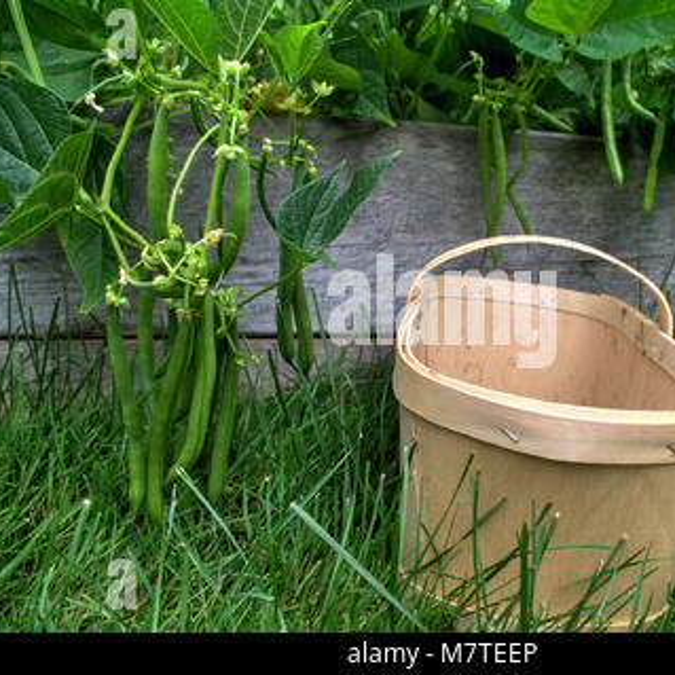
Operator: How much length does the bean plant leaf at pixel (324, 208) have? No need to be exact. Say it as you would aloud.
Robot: Nine centimetres
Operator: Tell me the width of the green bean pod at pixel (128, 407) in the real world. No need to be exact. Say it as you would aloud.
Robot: One centimetre
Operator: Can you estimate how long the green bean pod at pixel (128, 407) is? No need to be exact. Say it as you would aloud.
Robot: Thirteen centimetres
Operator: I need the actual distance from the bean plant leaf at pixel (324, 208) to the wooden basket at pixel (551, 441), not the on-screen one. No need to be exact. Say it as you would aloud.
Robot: Twenty centimetres
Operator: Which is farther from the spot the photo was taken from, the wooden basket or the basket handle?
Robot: The basket handle
